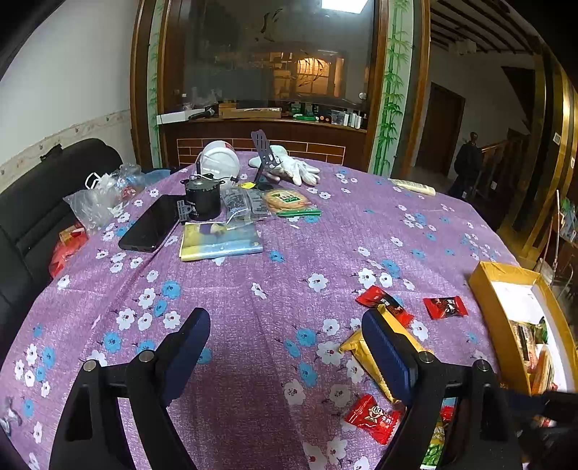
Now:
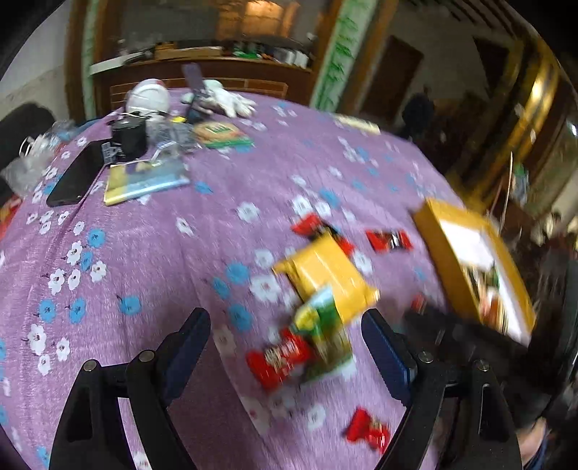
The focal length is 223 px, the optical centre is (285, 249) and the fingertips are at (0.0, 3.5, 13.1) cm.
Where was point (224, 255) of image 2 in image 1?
[295, 320]
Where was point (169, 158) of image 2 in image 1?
[243, 224]
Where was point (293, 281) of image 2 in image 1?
[359, 356]
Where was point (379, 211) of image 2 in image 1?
[436, 278]
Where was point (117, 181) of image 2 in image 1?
[192, 240]
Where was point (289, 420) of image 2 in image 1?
[339, 467]
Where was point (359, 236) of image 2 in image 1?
[418, 305]
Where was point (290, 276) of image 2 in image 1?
[356, 353]
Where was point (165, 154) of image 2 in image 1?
[239, 220]
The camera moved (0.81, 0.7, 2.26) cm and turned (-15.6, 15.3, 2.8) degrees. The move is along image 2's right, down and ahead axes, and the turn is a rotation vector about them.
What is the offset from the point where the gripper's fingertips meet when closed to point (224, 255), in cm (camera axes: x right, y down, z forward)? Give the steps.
Same point in image 1: (295, 320)
Lens distortion: too large to triangulate
Depth by eye: about 19.1 cm
Right of the camera = (x - centre x) * depth / focal length = (224 - 285) * 19.1 / 223 = -5.2 cm
Down from the camera = (y - centre y) * depth / focal length = (255 - 249) * 19.1 / 223 = 0.5 cm
From the fingertips = (right, down, depth) - fingertips = (-5.2, 0.5, 19.1) - (0.0, 3.5, 13.1) = (-5.2, -3.0, 6.0) cm
Between the fingers? no
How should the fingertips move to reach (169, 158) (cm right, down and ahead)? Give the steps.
Same point in image 1: (243, 224)
Lens distortion: too large to triangulate
Depth by eye: about 24.8 cm
Right of the camera: about -15.3 cm
Down from the camera: about -12.1 cm
From the fingertips = (right, down, depth) - fingertips = (-15.3, -12.1, 24.8) - (0.0, 3.5, 13.1) = (-15.3, -15.6, 11.7) cm
Between the fingers? no
